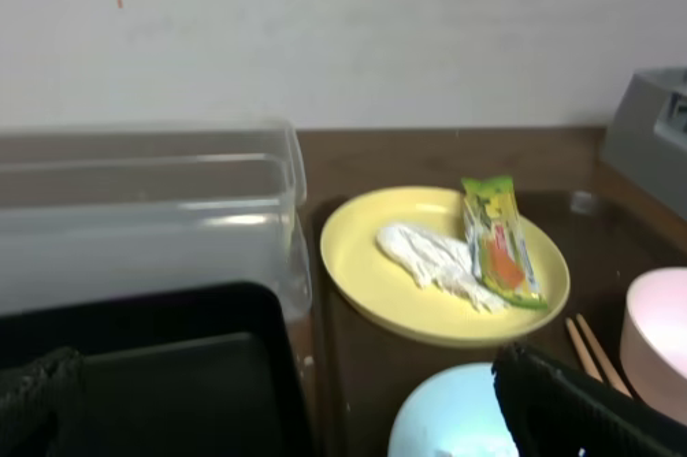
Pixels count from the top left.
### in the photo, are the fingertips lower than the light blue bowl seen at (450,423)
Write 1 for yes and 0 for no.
0.

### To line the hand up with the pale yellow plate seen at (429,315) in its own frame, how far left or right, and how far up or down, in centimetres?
Right by 10.0 cm, then down by 13.3 cm.

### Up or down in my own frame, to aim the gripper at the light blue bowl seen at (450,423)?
Down.

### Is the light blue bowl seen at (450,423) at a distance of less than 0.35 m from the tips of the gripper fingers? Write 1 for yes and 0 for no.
1

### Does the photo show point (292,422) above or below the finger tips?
Below.

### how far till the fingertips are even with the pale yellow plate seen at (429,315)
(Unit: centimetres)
18.0 cm.

